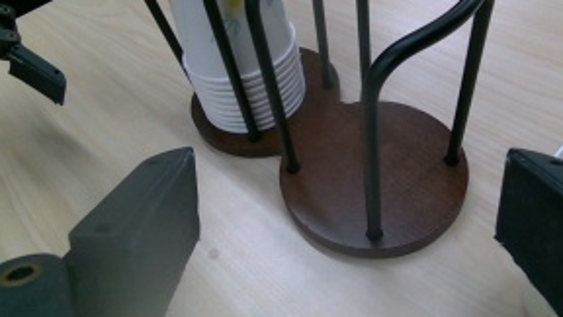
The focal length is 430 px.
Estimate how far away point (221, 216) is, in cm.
24.9
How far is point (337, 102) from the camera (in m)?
0.284
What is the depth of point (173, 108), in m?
0.322
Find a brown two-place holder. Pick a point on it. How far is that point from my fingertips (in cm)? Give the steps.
Where the fingertips would meet: pixel (343, 171), depth ≈ 11.2 cm
Brown two-place holder: pixel (372, 169), depth ≈ 16.7 cm
Ahead = object depth - fingertip depth = 16.7 - 11.2 = 5.5 cm
Right of the fingertips ≈ 1.6 cm
Down from the fingertips ≈ 0.3 cm
Straight-line distance = √(ahead² + right² + down²) = √(5.5² + 1.6² + 0.3²) = 5.7 cm
